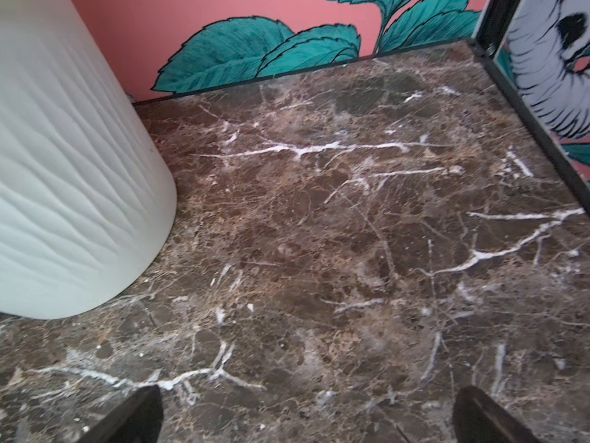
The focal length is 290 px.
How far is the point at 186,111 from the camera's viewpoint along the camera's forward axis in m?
0.441

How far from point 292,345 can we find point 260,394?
4.6 cm

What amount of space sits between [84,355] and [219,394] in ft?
0.464

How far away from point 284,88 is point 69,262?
0.334 m

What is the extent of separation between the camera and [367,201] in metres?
0.336

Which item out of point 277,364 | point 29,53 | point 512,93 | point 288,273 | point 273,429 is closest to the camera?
point 29,53

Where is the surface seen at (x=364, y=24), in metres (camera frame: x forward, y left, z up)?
(0.457, -0.108, 0.279)

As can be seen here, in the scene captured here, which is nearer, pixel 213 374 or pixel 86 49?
pixel 86 49

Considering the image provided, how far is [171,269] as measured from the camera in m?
0.322

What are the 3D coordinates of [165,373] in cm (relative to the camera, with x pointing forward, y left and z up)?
(27.2, 11.9, -13.1)

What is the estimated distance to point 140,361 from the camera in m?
0.279

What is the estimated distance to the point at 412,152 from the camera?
0.362 m

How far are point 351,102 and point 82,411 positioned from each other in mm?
440

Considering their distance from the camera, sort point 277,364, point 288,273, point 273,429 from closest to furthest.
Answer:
point 273,429 → point 277,364 → point 288,273

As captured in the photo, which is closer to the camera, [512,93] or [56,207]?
[56,207]

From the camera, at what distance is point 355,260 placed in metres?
0.303

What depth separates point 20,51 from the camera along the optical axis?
16.6 centimetres

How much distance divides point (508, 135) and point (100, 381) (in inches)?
20.15

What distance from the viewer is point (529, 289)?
269 mm

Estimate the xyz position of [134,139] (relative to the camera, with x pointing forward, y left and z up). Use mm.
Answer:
(261, 137, 65)

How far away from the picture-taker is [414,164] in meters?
0.354

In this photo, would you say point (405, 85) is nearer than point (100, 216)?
No

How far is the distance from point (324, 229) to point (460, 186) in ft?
0.536
